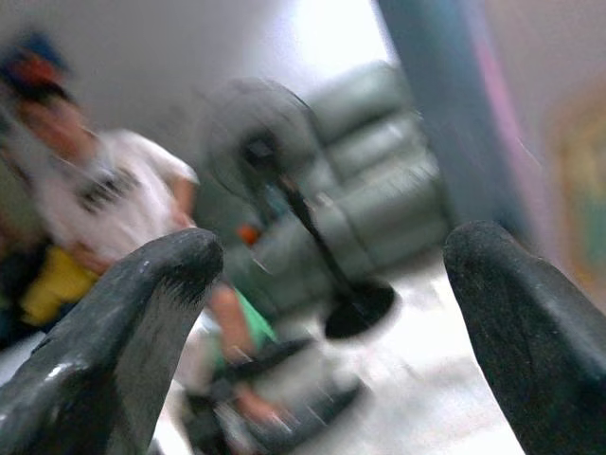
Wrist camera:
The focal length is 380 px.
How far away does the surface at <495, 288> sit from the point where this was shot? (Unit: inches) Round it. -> Somewhere near 3in.
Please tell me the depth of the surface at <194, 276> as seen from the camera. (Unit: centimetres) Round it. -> Maybe 9cm.
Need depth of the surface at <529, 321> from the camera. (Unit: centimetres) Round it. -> Estimated at 7cm.
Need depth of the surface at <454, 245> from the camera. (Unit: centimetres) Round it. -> It's roughly 9cm from the lens.
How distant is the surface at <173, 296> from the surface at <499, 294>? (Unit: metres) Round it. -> Looks like 0.07m.
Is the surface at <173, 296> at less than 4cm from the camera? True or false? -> false
